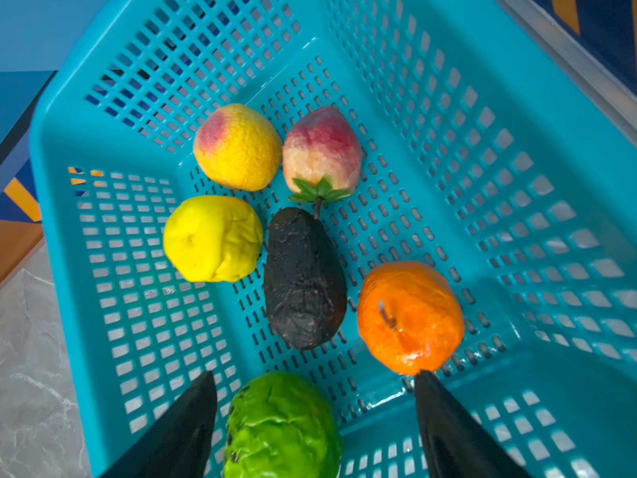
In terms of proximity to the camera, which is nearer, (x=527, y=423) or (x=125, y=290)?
(x=527, y=423)

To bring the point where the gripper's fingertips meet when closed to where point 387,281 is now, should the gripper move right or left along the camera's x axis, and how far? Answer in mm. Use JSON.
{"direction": "right", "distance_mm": 42}

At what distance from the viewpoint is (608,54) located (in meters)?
0.196

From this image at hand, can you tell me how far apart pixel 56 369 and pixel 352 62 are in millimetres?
480

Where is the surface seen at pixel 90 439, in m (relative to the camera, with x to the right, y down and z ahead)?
(-0.125, 0.103, 0.149)

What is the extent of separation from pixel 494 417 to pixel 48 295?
20.12 inches

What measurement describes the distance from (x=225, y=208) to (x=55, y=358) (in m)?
0.351

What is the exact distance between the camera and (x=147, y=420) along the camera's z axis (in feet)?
0.543

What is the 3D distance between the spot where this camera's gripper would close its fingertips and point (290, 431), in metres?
0.081

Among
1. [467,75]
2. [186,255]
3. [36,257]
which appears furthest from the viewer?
[36,257]

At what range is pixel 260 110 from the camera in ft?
0.812

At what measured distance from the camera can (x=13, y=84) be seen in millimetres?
247

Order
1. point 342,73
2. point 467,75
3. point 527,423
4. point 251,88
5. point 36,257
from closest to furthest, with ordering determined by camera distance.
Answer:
point 467,75 < point 527,423 < point 342,73 < point 251,88 < point 36,257

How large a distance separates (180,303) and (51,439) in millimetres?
312

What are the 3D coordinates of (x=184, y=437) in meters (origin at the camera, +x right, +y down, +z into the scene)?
(-0.036, 0.050, 0.074)

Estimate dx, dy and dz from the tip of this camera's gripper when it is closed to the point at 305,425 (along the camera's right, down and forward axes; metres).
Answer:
(-0.005, 0.053, 0.062)

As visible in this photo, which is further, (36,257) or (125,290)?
(36,257)

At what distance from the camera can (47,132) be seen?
0.201 metres

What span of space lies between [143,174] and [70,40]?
0.133 metres

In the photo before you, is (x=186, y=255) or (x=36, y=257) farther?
(x=36, y=257)

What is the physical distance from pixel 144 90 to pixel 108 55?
0.030m

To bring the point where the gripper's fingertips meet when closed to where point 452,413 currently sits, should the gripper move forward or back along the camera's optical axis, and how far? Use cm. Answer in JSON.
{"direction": "back", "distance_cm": 2.3}

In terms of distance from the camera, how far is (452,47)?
10.2 centimetres

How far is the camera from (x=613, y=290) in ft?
0.302

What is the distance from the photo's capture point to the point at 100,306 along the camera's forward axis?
17.5 cm

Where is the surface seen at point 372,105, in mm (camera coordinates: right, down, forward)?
(42, -98, 206)

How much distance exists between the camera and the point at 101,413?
0.498 feet
